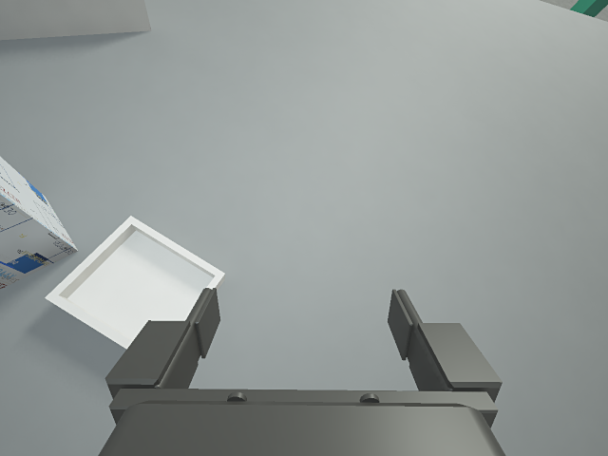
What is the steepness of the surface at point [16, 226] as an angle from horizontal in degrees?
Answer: 90 deg.
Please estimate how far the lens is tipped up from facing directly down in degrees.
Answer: 29 deg.
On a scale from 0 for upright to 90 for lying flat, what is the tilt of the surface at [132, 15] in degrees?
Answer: 0 deg.
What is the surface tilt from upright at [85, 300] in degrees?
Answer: 90 deg.
